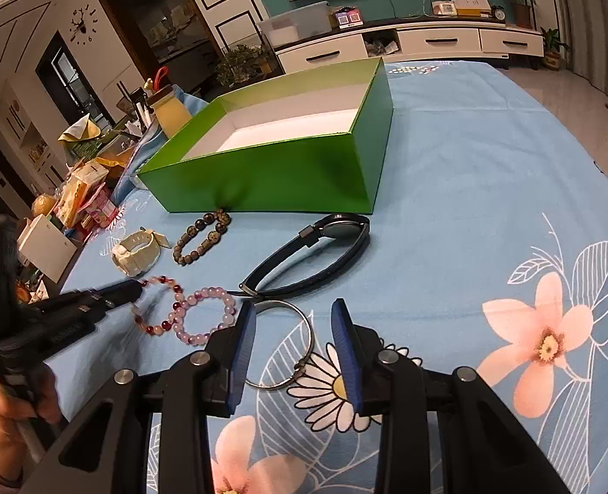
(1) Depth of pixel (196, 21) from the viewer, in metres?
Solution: approximately 2.589 metres
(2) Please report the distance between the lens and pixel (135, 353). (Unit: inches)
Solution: approximately 7.8 inches
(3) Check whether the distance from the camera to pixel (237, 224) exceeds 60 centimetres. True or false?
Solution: false
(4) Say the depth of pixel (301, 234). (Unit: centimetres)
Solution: approximately 18.5 centimetres
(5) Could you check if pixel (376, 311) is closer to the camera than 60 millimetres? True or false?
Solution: false
